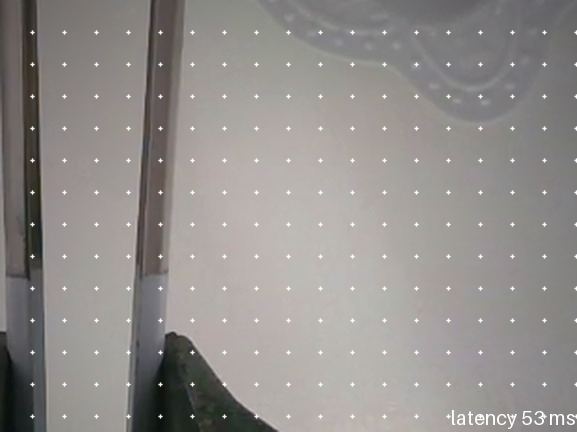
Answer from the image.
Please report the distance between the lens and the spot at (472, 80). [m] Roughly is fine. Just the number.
0.30
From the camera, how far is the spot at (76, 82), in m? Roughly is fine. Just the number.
0.32
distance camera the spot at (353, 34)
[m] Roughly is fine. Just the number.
0.30
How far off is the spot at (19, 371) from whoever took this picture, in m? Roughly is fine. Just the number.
0.12
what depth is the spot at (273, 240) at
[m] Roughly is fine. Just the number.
0.32
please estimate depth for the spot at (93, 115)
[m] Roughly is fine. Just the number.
0.32
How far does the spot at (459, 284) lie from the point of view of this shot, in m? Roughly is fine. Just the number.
0.31
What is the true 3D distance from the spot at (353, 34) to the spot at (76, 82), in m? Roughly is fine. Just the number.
0.11
